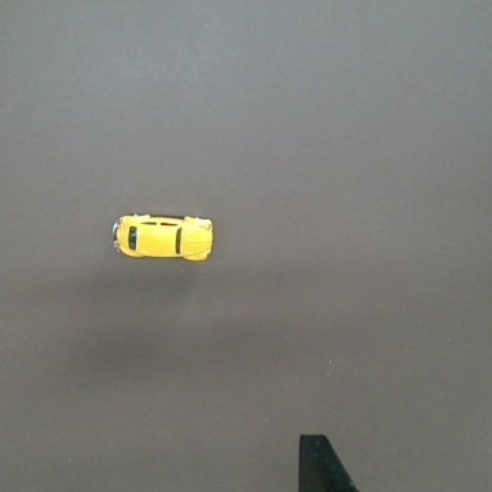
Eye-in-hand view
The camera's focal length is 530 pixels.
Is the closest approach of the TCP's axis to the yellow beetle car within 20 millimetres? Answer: Nope.
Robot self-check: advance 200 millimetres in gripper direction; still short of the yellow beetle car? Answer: Yep.
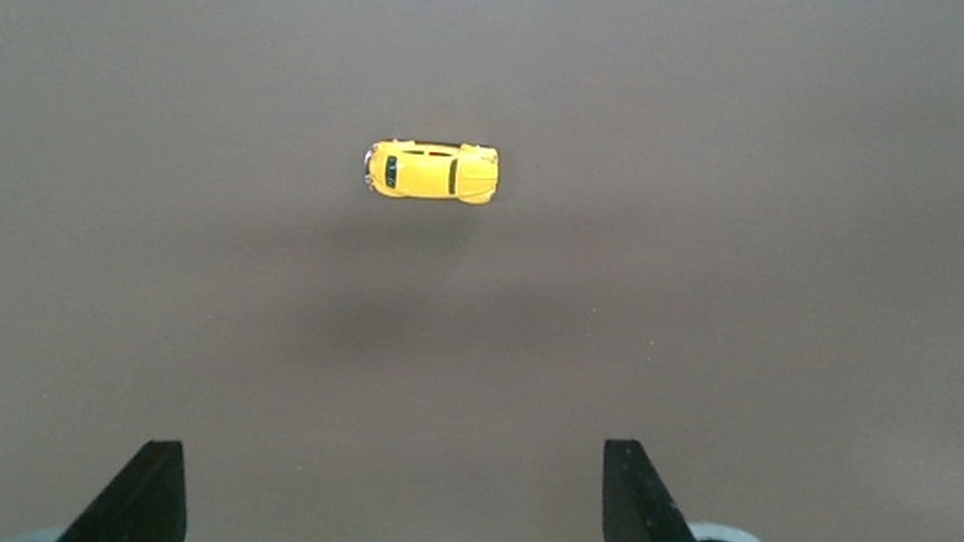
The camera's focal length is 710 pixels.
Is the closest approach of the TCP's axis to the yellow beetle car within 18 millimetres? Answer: Nope.
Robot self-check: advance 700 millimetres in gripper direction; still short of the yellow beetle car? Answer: Nope.
